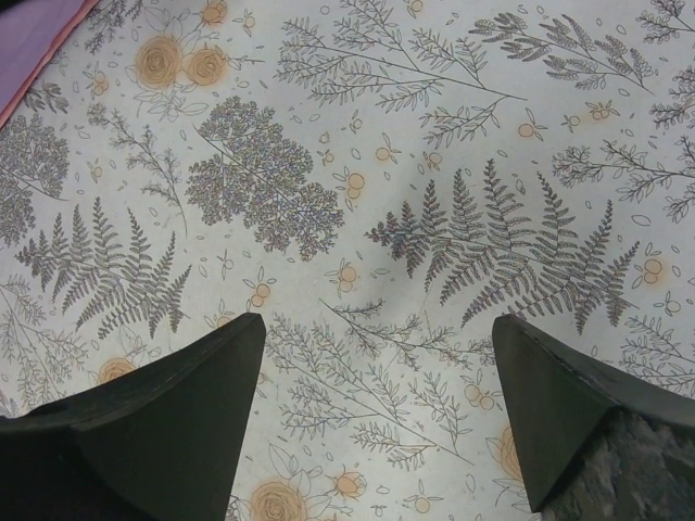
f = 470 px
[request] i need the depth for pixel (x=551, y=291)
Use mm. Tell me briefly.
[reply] From where the picture was taken, pixel (x=551, y=291) is about 265 mm away.
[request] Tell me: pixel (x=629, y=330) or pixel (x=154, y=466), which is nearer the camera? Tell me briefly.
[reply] Of pixel (x=629, y=330) and pixel (x=154, y=466), the lower depth value goes to pixel (x=154, y=466).
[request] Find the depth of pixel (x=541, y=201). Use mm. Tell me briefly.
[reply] In this image, the depth of pixel (x=541, y=201) is roughly 269 mm.
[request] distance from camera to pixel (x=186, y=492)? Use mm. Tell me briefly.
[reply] Pixel (x=186, y=492) lies at roughly 95 mm from the camera.
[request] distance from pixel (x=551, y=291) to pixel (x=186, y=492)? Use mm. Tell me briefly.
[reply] The direct distance between pixel (x=551, y=291) and pixel (x=186, y=492) works out to 229 mm.
